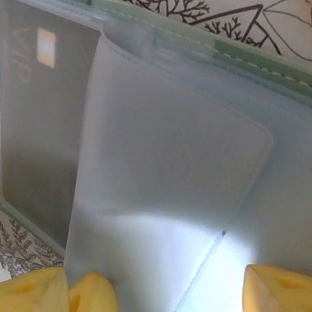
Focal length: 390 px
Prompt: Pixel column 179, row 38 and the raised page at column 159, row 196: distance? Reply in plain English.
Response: The segment joining pixel column 179, row 38 and the raised page at column 159, row 196 has a length of 4.1 centimetres.

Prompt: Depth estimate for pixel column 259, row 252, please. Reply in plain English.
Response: The depth at pixel column 259, row 252 is 9.5 centimetres.

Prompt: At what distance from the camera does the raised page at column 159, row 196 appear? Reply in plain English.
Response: Seen from the camera, the raised page at column 159, row 196 lies at a depth of 10.6 centimetres.

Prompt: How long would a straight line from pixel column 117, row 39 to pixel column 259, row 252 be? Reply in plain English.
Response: The distance separating pixel column 117, row 39 and pixel column 259, row 252 is roughly 6.5 centimetres.

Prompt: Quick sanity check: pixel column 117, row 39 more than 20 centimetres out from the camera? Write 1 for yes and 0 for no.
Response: 0

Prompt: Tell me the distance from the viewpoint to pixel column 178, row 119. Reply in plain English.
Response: From the lens, pixel column 178, row 119 is about 9.4 centimetres away.

